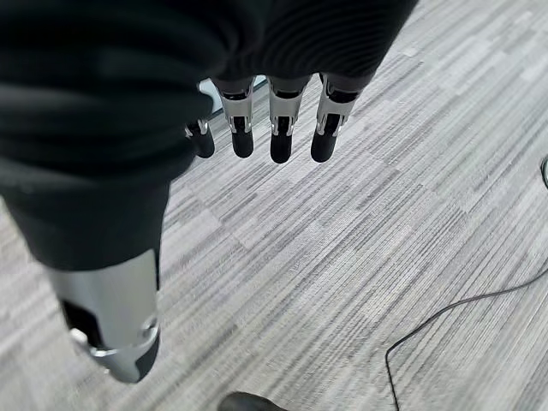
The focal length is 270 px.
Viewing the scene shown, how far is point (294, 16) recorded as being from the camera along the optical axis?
65mm

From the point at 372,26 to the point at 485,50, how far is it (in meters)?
1.28

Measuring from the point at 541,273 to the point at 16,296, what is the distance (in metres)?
1.25

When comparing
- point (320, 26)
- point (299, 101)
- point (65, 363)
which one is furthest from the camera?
point (65, 363)

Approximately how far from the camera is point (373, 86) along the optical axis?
90.2cm

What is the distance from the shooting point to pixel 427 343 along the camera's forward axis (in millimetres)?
541

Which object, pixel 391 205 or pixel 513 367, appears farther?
pixel 391 205

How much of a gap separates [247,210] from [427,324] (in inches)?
19.12

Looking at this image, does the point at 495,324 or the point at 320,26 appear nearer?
the point at 320,26

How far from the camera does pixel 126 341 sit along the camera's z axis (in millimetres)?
75

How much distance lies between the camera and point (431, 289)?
0.59 metres

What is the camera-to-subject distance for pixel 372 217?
68.4 centimetres

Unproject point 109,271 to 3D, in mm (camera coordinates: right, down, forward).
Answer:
(-35, 12, 63)

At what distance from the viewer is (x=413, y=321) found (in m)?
0.56

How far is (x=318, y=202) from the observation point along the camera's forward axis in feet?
2.37

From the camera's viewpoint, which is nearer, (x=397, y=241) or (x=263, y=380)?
(x=263, y=380)

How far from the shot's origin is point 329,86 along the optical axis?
0.379ft

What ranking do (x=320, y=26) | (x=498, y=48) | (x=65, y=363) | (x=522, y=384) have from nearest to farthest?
1. (x=320, y=26)
2. (x=522, y=384)
3. (x=65, y=363)
4. (x=498, y=48)

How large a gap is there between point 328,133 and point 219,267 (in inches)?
21.99

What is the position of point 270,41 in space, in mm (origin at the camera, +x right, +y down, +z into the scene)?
(3, -46, 70)

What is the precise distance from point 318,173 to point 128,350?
2.418ft

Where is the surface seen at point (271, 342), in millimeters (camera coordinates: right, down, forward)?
(25, 264, 575)

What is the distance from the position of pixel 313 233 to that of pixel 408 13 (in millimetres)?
623
